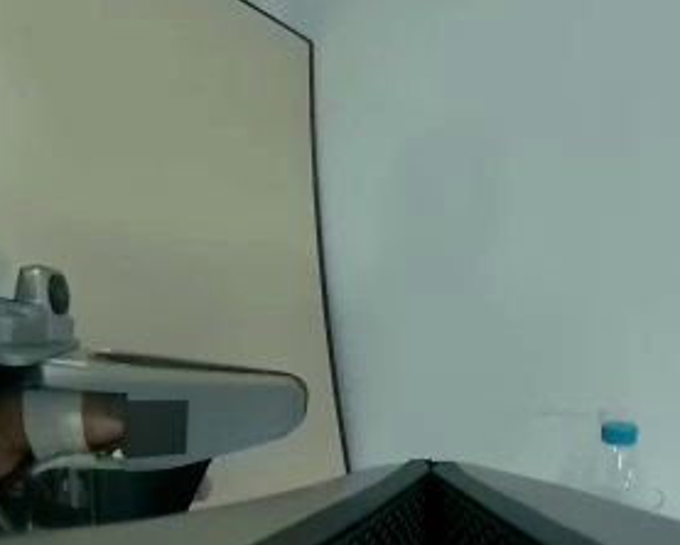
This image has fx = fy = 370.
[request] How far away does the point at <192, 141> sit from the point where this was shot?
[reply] Looks like 657 millimeters.
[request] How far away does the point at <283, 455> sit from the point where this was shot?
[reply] Looks like 605 millimeters.
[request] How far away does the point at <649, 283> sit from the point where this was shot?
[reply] Looks like 368 millimeters.
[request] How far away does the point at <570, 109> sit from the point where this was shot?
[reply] Looks like 460 millimeters.
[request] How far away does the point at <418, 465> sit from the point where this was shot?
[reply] Looks like 99 millimeters.
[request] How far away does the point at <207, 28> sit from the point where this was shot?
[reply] Looks like 723 millimeters.
